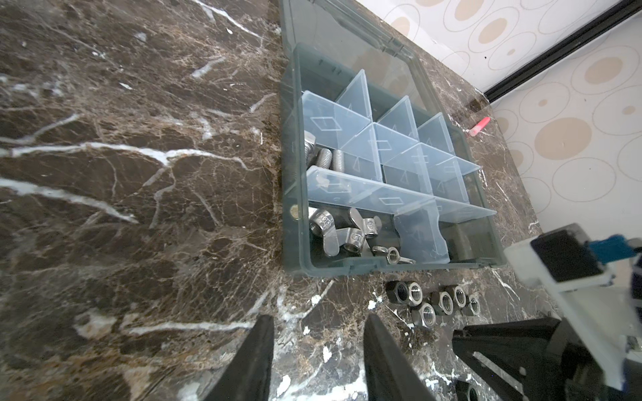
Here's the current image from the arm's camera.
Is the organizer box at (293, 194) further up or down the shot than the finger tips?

up

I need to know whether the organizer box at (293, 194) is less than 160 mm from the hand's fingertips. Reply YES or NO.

YES

